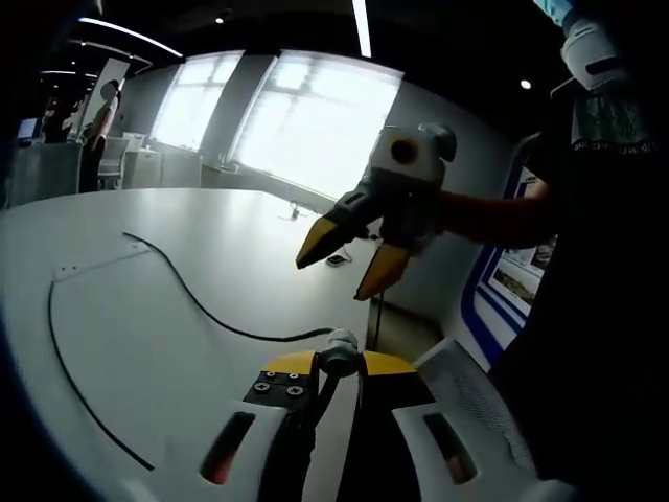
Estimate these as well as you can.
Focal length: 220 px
Query: Figure out whether the gland near (338, 346) or pixel (321, 340) is nearer the camera. Tell me briefly.
Result: The gland near (338, 346).
Query: Tell which is farther away: pixel (244, 379) or pixel (202, 322). Tell me briefly.
Result: Pixel (202, 322), by depth.
Query: Say the depth of pixel (432, 129). No need to be exact. Tell me briefly.
Result: About 7 inches from the camera.
Query: What distance separates pixel (321, 340) from the gland near (338, 346)? No need to be exact. Tell me briefly.
Result: roughly 13 inches
Query: Tell me how far into the scene pixel (249, 311) sits, measured from the camera. No need to be exact. Tell me briefly.
Result: 16 inches.
Query: At what distance from the camera does pixel (502, 302) appear? No need to be exact. Tell me briefly.
Result: About 53 inches from the camera.
Query: Please tell me the depth of pixel (301, 162) as seen from the camera. No need to be exact. Tell me briefly.
Result: That's 92 inches.
Query: How far do you reckon pixel (301, 162) is from pixel (432, 129)? No need to be exact. Tell me briefly.
Result: approx 94 inches
